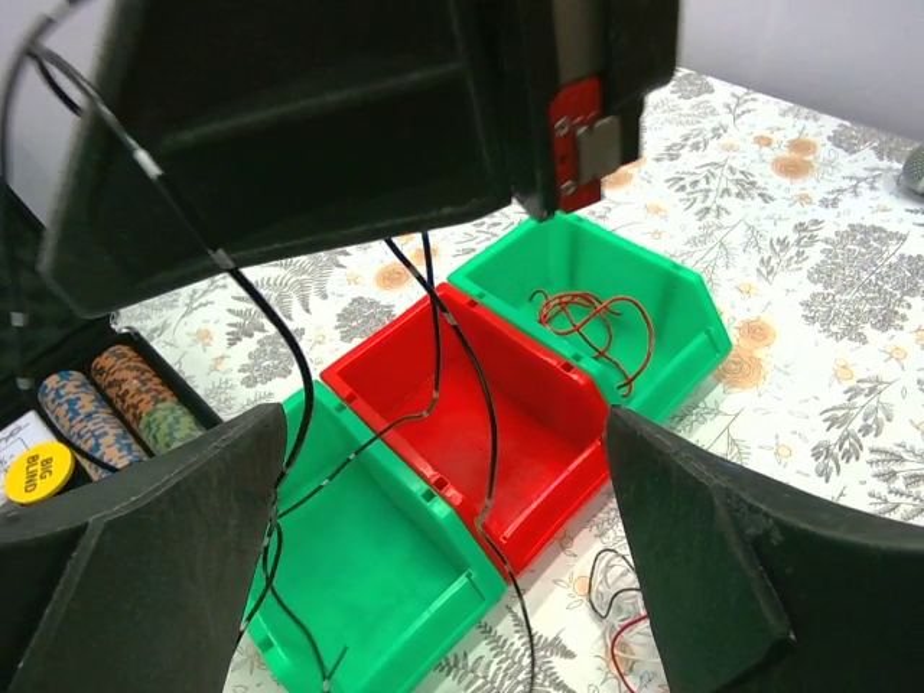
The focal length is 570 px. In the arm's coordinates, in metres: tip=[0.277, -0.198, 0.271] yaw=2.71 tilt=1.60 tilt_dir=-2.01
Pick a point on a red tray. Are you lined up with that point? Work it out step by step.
Red tray: pixel (550, 404)
Going straight down, the gripper lands at: (445, 420)
Gap right in the picture ≈ 0.047 m
Gap up in the picture ≈ 0.152 m
Picture right, in the arm's axes = (cos(yaw), sin(yaw)) = (cos(2.71), sin(2.71)) = (-0.908, 0.418)
Picture up, in the arm's axes = (-sin(yaw), cos(yaw)) = (-0.418, -0.908)
Move = gap right · picture right + gap up · picture up = 0.047 · (-0.908, 0.418) + 0.152 · (-0.418, -0.908) = (-0.106, -0.118) m
Target = tip + move = (0.277, -0.198) + (-0.106, -0.118) = (0.171, -0.316) m
Length of the move = √((-0.106)² + (-0.118)²) = 0.159 m
Lined up (within 0.02 m)? 0.159 ≥ 0.02, so no
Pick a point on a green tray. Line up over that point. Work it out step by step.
Green tray: pixel (563, 253)
Going straight down, the gripper lands at: (445, 420)
Gap right in the picture ≈ 0.074 m
Gap up in the picture ≈ 0.298 m
Picture right, in the arm's axes = (cos(yaw), sin(yaw)) = (cos(2.71), sin(2.71)) = (-0.908, 0.418)
Picture up, in the arm's axes = (-sin(yaw), cos(yaw)) = (-0.418, -0.908)
Move = gap right · picture right + gap up · picture up = 0.074 · (-0.908, 0.418) + 0.298 · (-0.418, -0.908) = (-0.192, -0.240) m
Target = tip + move = (0.277, -0.198) + (-0.192, -0.240) = (0.085, -0.438) m
Length of the move = √((-0.192)² + (-0.240)²) = 0.307 m
Already lined up (within 0.02 m)? 0.307 ≥ 0.02, so no
